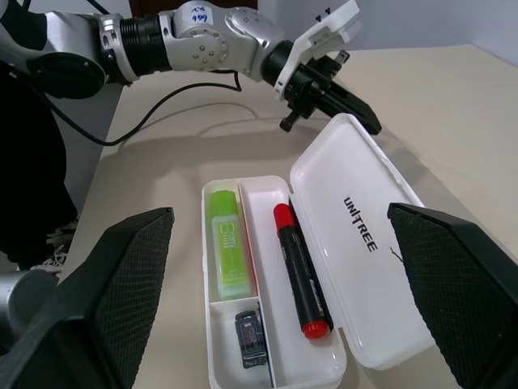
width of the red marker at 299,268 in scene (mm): 20
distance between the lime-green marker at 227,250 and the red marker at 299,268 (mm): 58
